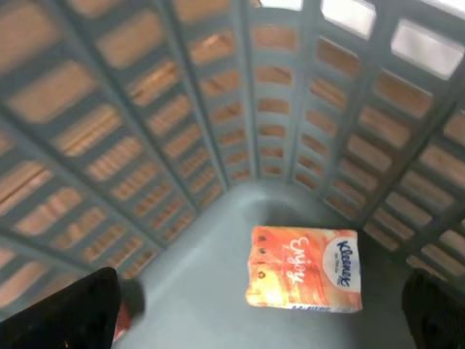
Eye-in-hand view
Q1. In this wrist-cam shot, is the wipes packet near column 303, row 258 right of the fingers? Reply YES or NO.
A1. YES

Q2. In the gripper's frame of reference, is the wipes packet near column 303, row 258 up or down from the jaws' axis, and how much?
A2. down 7.2cm

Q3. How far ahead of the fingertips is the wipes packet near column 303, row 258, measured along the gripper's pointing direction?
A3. around 9.6cm

